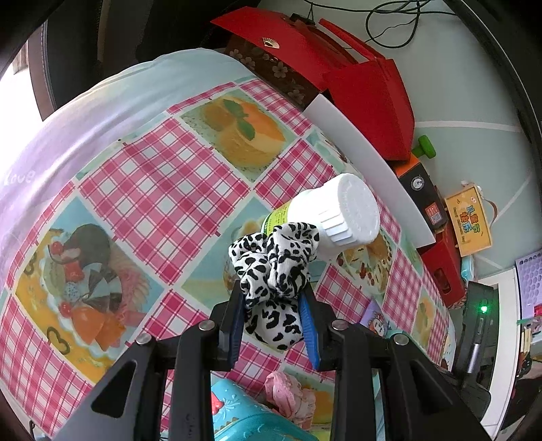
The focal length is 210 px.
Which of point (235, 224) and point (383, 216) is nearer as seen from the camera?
point (235, 224)

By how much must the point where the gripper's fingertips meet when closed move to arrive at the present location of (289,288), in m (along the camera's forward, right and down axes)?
(-0.039, 0.009, -0.010)

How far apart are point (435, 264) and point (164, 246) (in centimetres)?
59.9

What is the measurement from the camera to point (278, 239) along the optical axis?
97mm

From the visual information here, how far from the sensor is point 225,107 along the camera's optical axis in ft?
0.701

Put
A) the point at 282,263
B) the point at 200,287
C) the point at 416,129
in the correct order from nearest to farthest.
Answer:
the point at 282,263, the point at 200,287, the point at 416,129

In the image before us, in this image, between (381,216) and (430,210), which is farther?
(430,210)

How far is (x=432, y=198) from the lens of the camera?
31.7 cm

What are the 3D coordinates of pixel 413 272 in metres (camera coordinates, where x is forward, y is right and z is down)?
(0.316, 0.266, 0.073)

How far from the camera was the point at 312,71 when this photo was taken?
0.282 meters

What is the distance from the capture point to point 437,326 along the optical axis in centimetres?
34.4

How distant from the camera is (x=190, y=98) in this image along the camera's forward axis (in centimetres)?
19.2

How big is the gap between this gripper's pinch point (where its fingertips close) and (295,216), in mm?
51

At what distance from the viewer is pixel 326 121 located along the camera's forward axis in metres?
0.320

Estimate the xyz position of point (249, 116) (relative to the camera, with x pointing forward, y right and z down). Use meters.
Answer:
(0.227, -0.025, -0.144)

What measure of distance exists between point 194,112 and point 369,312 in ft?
1.031

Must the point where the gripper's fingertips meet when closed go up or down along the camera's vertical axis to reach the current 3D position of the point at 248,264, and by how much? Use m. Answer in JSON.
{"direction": "up", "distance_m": 0.020}

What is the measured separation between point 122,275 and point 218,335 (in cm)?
10.4

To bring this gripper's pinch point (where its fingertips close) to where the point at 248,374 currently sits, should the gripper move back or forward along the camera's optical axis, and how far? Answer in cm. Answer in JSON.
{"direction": "forward", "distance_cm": 1.9}

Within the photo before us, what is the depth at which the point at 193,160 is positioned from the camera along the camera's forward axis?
178mm

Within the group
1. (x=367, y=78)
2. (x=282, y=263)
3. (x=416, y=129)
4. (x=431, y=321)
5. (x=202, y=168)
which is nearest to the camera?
(x=282, y=263)

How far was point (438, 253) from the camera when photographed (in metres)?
0.404

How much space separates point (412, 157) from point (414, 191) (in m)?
0.065

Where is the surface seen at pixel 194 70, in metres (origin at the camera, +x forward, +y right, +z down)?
(0.207, -0.104, -0.223)

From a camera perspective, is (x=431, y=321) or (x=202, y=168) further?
(x=431, y=321)

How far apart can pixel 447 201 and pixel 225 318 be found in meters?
0.689

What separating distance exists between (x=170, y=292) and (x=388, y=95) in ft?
1.301
